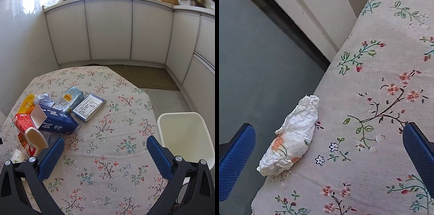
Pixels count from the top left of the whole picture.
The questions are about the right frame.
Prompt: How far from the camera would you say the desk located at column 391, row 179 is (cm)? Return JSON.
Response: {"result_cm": 14.3}

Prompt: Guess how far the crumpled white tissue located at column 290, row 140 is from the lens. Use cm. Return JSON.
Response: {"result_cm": 16.3}

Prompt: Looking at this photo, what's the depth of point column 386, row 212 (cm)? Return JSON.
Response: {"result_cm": 13.7}

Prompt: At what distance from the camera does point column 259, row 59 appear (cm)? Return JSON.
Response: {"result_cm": 16.3}

